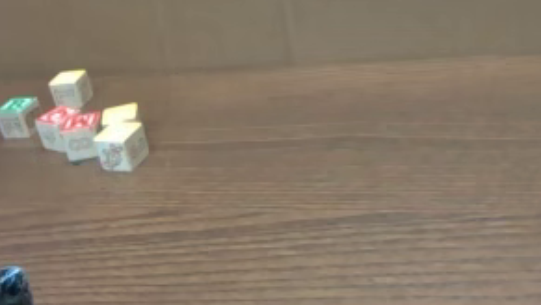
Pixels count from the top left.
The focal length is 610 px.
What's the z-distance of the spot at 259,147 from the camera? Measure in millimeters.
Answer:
About 515 millimeters from the camera.
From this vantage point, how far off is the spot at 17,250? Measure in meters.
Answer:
About 0.452 meters.
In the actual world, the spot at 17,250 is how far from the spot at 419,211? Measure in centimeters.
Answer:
28.3 centimeters or so.
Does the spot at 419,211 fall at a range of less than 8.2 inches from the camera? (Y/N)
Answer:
N.
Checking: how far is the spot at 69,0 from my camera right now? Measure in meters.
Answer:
0.688 meters from the camera.
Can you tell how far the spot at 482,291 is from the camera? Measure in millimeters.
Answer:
I'd say 339 millimeters.
